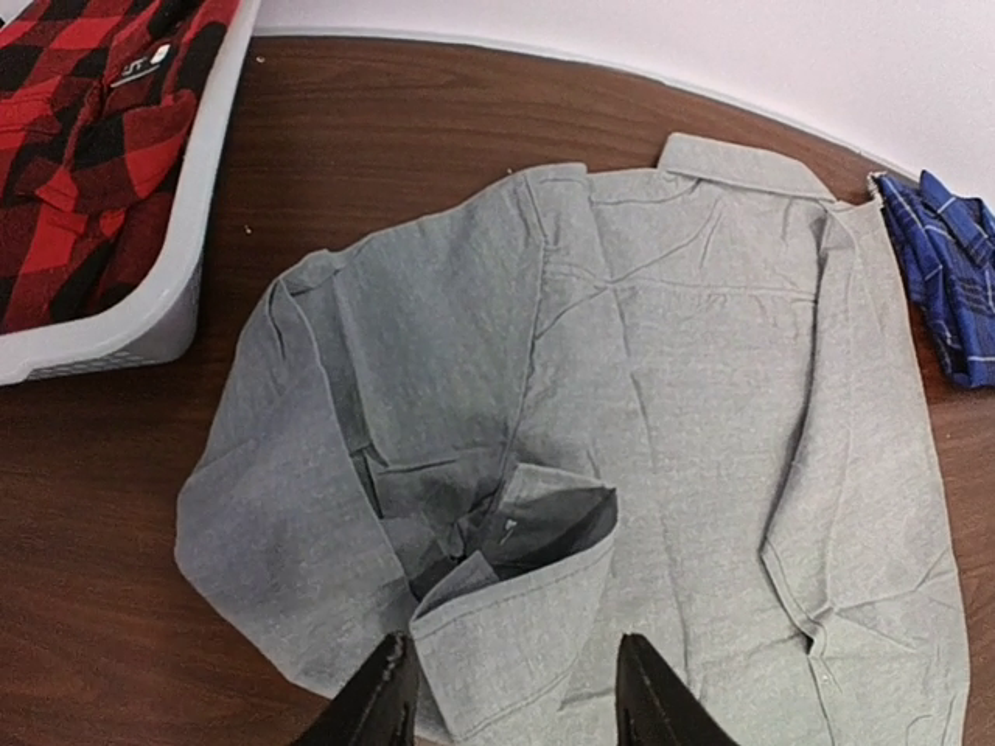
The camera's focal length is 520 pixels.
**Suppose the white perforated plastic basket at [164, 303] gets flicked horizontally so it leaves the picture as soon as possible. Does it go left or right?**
left

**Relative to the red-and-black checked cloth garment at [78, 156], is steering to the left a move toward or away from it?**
toward

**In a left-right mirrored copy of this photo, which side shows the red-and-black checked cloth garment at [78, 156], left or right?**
right

